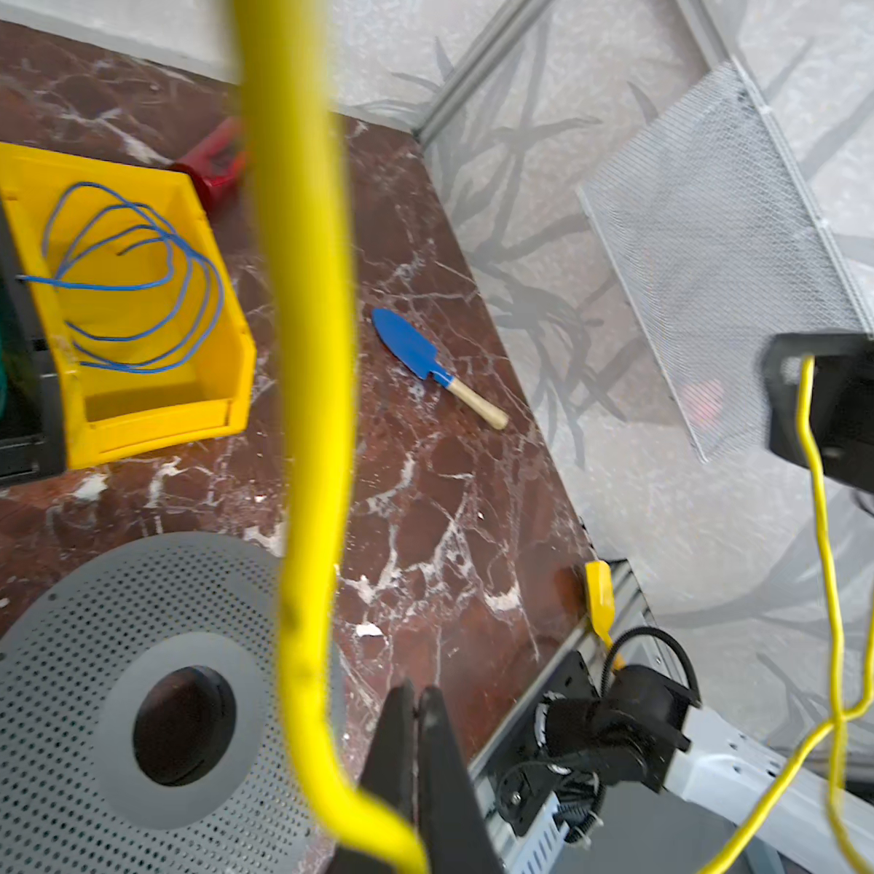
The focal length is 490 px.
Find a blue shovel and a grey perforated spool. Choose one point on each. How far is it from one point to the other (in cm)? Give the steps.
Blue shovel: at (403, 338), depth ~ 58.7 cm
Grey perforated spool: at (49, 799), depth ~ 22.6 cm
Difference across the image ~ 30.6 cm
Depth difference = 58.7 - 22.6 = 36.1 cm
Straight-line distance = sqrt(difference across the image**2 + depth difference**2) = sqrt(30.6**2 + 36.1**2) = 47.3 cm
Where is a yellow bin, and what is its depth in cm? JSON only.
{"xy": [160, 423], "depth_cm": 33.8}
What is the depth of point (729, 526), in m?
0.669
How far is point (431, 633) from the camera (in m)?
0.482
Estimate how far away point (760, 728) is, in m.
0.706
